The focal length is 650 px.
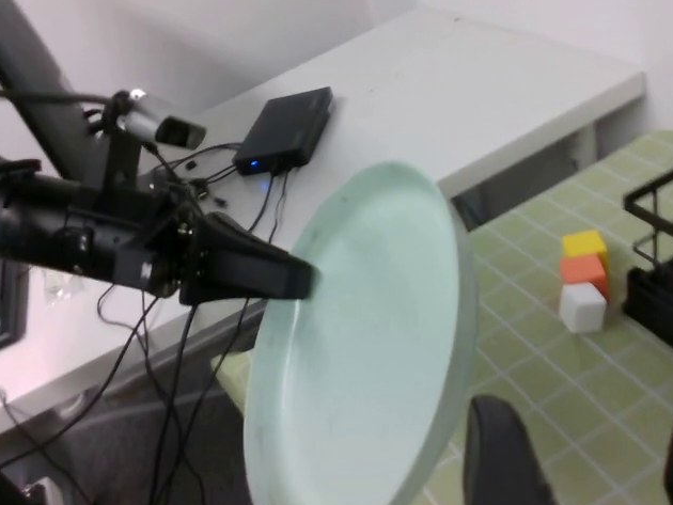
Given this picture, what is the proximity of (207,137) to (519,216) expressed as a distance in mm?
624

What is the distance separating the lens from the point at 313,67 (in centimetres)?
119.9

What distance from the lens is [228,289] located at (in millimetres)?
378

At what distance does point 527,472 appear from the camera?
8.5 centimetres

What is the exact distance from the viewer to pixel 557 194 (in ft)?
2.348

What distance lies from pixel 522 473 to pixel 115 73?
1.347 metres

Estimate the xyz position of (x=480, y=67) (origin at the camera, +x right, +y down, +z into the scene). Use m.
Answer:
(0.215, -0.277, 0.984)

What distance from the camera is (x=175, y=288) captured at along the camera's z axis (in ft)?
1.230

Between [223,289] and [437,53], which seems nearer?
[223,289]

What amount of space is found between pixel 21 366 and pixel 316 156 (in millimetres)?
475

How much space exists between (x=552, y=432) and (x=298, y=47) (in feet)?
3.651

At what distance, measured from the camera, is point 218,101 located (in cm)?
140.6

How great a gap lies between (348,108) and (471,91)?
196 millimetres

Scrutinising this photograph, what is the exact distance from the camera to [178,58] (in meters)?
1.329

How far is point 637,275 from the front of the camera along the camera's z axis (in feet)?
1.895

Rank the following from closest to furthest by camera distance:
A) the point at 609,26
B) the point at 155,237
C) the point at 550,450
the point at 155,237
the point at 550,450
the point at 609,26

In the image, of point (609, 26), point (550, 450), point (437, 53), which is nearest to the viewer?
point (550, 450)

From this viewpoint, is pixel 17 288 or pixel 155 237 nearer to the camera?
pixel 155 237

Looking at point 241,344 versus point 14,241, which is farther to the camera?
point 241,344

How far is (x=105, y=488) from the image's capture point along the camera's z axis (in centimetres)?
157.3

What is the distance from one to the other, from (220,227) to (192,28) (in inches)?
41.51

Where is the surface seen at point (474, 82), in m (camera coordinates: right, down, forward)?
(0.202, -0.248, 0.956)

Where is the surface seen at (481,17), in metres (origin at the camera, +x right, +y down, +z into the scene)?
(0.245, -0.398, 1.115)
